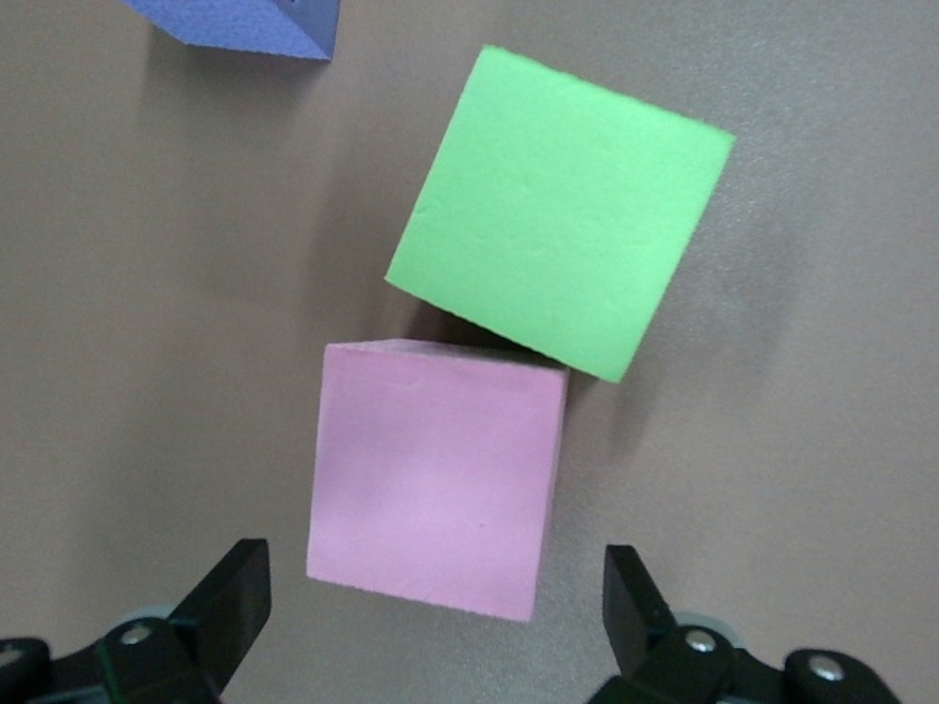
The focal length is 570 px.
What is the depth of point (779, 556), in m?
0.184
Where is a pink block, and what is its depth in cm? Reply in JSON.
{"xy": [437, 477], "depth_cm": 14.3}
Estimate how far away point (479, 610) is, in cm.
14.4
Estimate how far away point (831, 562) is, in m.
0.181
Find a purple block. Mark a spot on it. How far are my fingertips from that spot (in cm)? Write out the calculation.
Where the fingertips would meet: pixel (438, 573), depth ≈ 16.4 cm
Purple block: pixel (241, 22), depth ≈ 17.8 cm
Forward = object depth − fingertip depth = 17.8 − 16.4 = 1.4 cm
Right of the fingertips ≈ -6.3 cm
Down from the fingertips ≈ -16.8 cm
Total distance = √(forward² + right² + down²) = √(1.4² + (-6.3)² + (-16.8)²) = 18.0 cm
